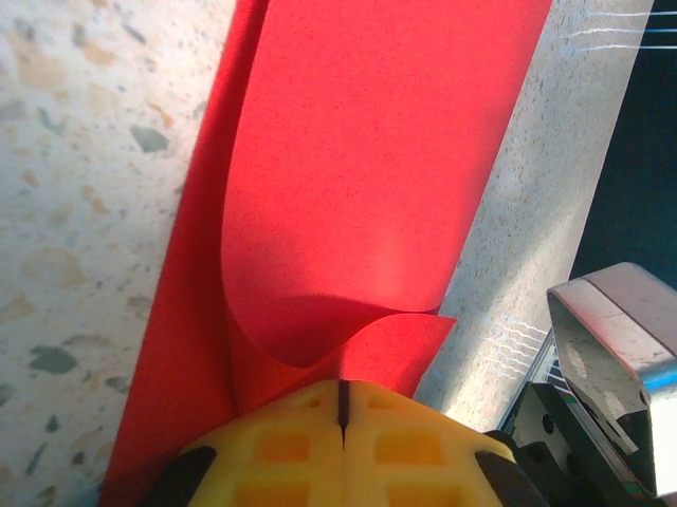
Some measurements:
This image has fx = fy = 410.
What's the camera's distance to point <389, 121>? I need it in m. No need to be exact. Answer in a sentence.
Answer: In camera coordinates, point <389, 121> has a depth of 0.08 m.
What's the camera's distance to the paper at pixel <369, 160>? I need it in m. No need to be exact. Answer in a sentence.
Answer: In camera coordinates, the paper at pixel <369, 160> has a depth of 0.08 m.
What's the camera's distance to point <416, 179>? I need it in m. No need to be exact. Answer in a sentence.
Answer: In camera coordinates, point <416, 179> has a depth of 0.10 m.
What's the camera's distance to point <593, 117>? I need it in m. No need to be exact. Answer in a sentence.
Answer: In camera coordinates, point <593, 117> has a depth of 0.32 m.
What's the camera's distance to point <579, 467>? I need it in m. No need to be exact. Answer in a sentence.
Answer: In camera coordinates, point <579, 467> has a depth of 0.13 m.
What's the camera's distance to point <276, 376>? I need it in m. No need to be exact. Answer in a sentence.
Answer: In camera coordinates, point <276, 376> has a depth of 0.08 m.
